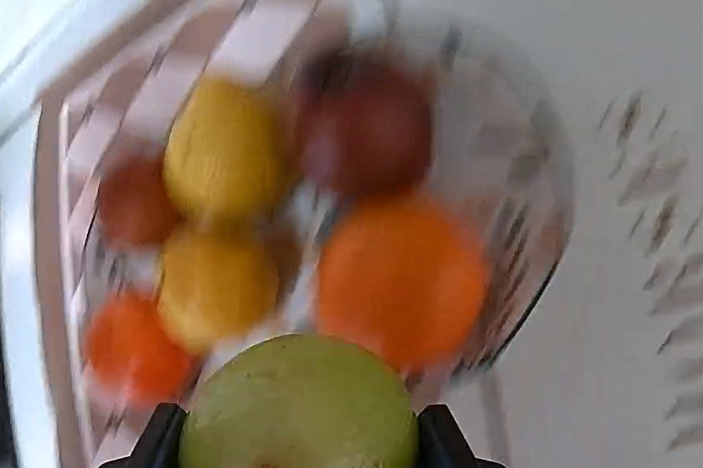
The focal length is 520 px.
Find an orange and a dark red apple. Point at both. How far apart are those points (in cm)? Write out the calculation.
Orange: at (403, 275), depth ≈ 16.6 cm
Dark red apple: at (361, 117), depth ≈ 17.1 cm
Offset in the image plane ≈ 5.6 cm
Depth offset = 17.1 − 16.6 = 0.5 cm
Distance = √(offset in the image plane² + depth offset²) = √(5.6² + 0.5²) = 5.6 cm
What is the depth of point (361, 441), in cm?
9.5
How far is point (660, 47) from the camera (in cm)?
16.3
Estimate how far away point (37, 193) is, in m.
0.408
